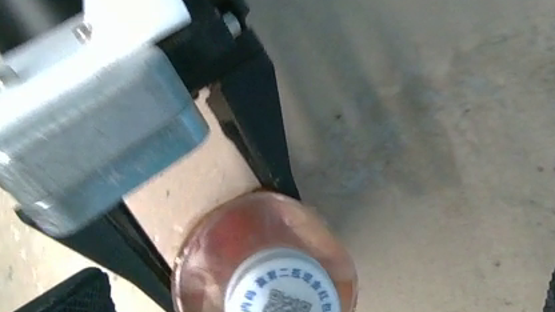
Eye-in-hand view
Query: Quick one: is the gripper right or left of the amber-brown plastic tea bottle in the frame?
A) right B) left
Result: A
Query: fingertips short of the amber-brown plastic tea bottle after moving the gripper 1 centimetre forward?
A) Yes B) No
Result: A
